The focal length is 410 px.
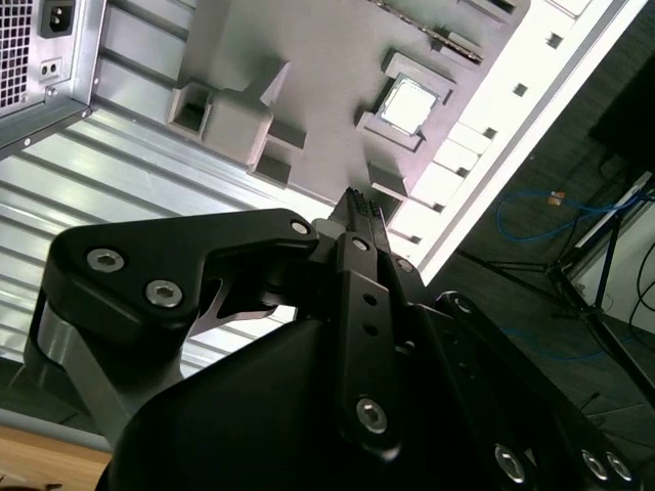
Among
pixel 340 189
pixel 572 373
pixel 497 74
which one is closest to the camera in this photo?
pixel 497 74

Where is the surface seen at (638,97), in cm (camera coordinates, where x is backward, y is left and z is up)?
(-111.3, -86.5, 40.5)

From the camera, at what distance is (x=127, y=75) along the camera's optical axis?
0.32 metres

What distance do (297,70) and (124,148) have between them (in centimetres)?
17.1

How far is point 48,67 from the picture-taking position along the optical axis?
0.930 ft

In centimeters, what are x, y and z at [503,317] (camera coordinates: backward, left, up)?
(-156.7, -68.6, -29.0)

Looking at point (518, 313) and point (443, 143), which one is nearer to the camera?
point (443, 143)

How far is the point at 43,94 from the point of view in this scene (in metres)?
0.29

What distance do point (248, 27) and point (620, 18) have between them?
277mm

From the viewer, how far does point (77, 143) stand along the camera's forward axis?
0.36 meters

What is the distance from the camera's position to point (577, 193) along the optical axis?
1282 mm

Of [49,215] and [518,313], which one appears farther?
[518,313]

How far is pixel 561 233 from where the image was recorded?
1357mm

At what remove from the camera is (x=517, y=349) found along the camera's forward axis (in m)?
0.11

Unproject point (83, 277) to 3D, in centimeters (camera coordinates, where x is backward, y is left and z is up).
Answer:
(-7.0, 4.2, -0.6)

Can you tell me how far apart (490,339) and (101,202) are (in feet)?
1.27

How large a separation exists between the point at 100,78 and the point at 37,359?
31.6 cm

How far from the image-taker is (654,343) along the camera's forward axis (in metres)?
1.50

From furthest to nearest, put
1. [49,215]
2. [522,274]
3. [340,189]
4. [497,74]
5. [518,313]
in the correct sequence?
[518,313] → [522,274] → [49,215] → [340,189] → [497,74]

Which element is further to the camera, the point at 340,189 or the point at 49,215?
the point at 49,215

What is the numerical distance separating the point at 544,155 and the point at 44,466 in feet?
4.97

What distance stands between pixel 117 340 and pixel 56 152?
369mm

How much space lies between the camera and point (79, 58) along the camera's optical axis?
1.013 feet
